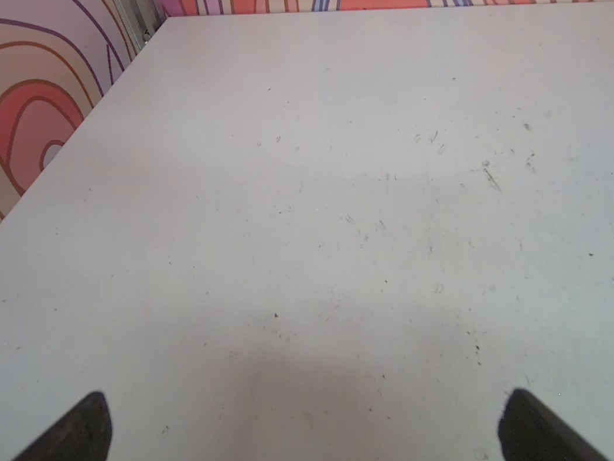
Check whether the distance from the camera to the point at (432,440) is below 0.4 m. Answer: yes
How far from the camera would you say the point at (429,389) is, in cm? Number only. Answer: 17.4
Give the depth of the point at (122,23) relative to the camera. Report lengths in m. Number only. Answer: 0.418
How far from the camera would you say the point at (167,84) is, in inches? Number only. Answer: 14.0
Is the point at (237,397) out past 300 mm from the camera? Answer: no
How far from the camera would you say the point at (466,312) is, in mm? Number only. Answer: 191
